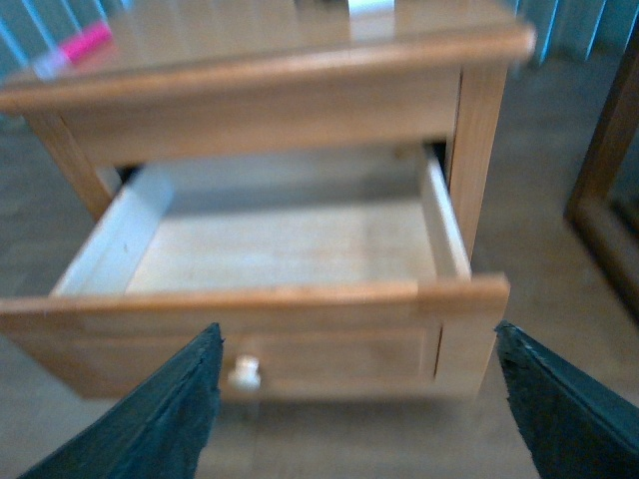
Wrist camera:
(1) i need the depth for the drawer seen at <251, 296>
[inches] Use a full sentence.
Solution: Measured from the camera, the drawer seen at <251, 296> is 10.0 in away.
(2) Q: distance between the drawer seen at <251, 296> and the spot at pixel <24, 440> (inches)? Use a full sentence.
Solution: The Euclidean distance from the drawer seen at <251, 296> to the spot at pixel <24, 440> measures 25.4 in.
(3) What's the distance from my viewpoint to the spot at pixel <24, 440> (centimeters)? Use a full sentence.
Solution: The estimated depth of the spot at pixel <24, 440> from the camera is 63.9 cm.
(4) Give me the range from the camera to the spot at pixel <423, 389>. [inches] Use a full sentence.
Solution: The camera is separated from the spot at pixel <423, 389> by 12.5 in.
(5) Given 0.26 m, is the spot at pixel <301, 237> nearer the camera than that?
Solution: No.
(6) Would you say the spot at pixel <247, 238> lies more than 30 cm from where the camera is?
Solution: Yes.
